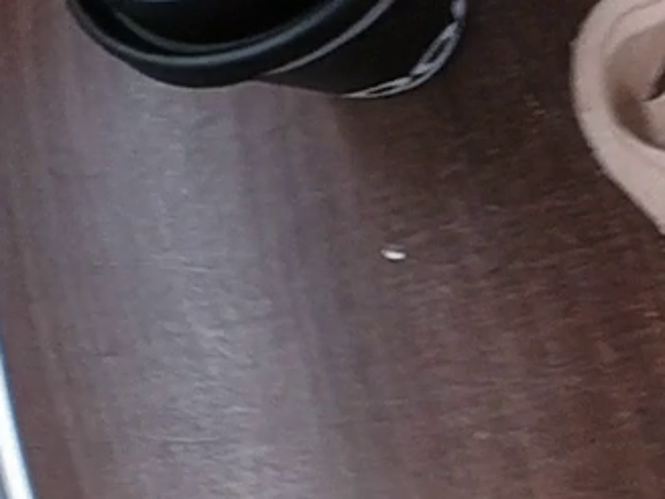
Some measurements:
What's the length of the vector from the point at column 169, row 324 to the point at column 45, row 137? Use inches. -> 3.6 in
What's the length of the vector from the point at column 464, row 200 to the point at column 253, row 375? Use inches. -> 3.6 in
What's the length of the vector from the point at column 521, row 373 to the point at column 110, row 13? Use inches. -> 6.4 in
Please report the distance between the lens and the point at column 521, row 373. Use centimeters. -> 21.6 cm
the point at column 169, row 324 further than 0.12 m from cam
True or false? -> true
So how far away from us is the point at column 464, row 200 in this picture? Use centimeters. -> 22.4 cm
